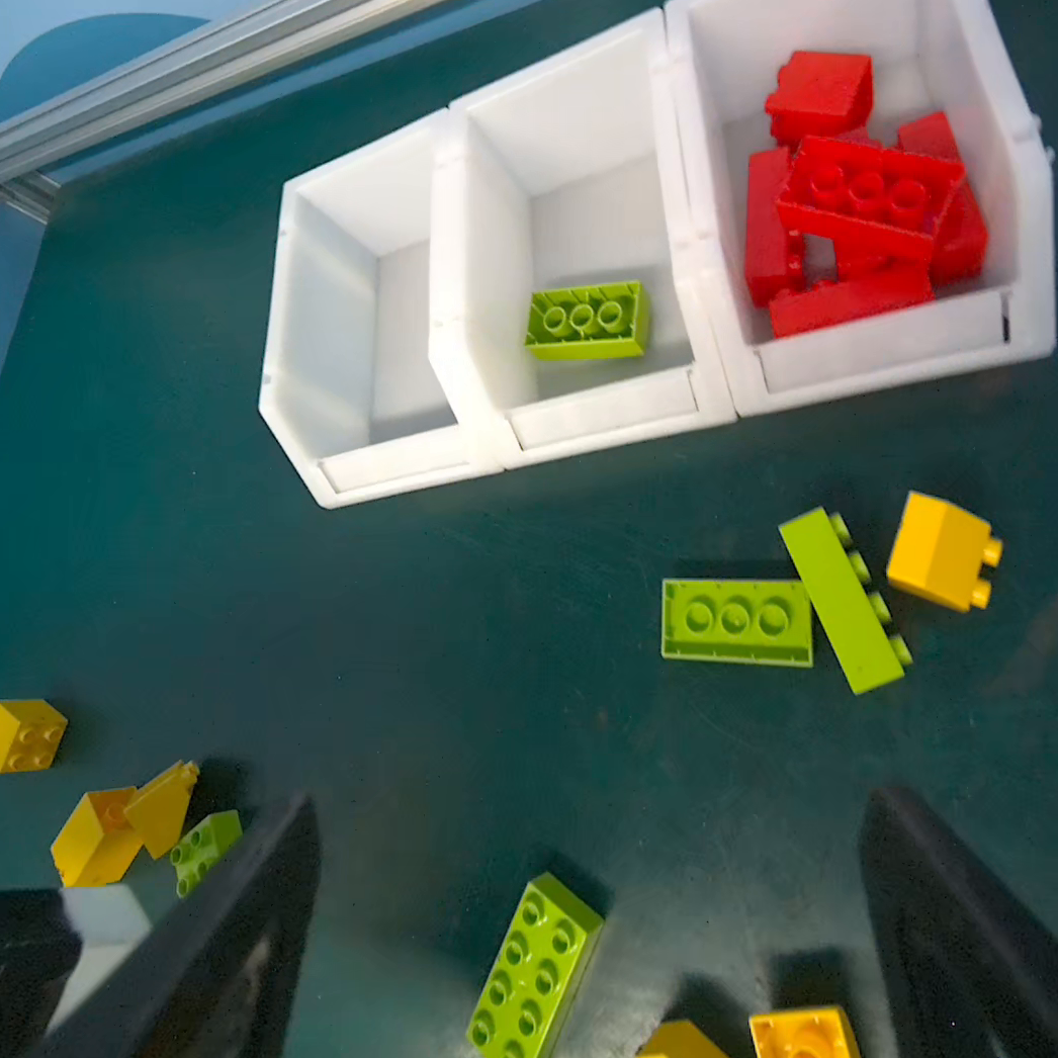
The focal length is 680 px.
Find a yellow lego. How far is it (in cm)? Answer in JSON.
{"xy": [947, 543], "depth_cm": 25.7}
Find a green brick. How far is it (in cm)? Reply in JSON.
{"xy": [555, 927], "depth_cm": 28.6}
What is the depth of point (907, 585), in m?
0.257
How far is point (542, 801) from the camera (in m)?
0.323
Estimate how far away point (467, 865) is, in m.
0.329
